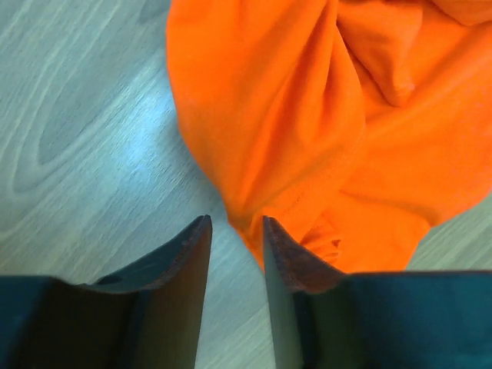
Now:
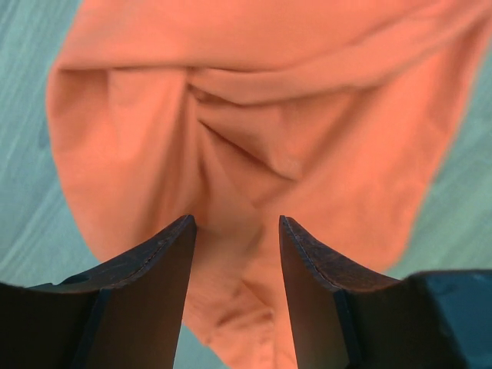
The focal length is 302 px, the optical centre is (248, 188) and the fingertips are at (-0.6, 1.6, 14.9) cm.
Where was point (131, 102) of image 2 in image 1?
out of view
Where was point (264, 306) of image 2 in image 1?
[335, 233]
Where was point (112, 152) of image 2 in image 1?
[232, 36]
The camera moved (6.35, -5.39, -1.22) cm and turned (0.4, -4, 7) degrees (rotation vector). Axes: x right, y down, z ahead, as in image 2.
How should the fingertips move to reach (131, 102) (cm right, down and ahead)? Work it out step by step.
Match in image 1: out of view, so can't triangulate
Depth ≈ 14.1 cm
Right of the camera = (x - centre x) * depth / focal length = (131 - 248) * 14.1 / 302 = -5.5 cm
Down from the camera = (y - centre y) * depth / focal length = (102 - 188) * 14.1 / 302 = -4.0 cm
From the fingertips = (right, down, depth) - fingertips = (-5.5, -4.0, 14.1) - (-0.6, 1.6, 14.9) = (-4.9, -5.6, -0.8) cm
Between the fingers? no
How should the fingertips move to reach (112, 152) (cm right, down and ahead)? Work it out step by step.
Match in image 1: (232, 36)
Lens distortion: small
Corrected for the turn = (232, 36) rotated by (-0.4, 4, -7) degrees = (235, 41)
Disparity in x = 235 - 112 = 123 px
Pixels from centre = 235 - 248 = -13 px
Depth = (focal length * move right - pixels from centre * move ahead) / disparity = (302 * 6.35 - (-13) * (-1.22)) / 123 = (1917.7 - 15.86) / 123 = 1901.84 / 123 = 15.5 cm
Right of the camera = (x - centre x) * depth / focal length = (112 - 248) * 15.5 / 302 = -7.0 cm
Down from the camera = (y - centre y) * depth / focal length = (152 - 188) * 15.5 / 302 = -1.8 cm
From the fingertips = (right, down, depth) - fingertips = (-7.0, -1.8, 15.5) - (-0.6, 1.6, 14.9) = (-6.4, -3.4, 0.6) cm
Between the fingers? no
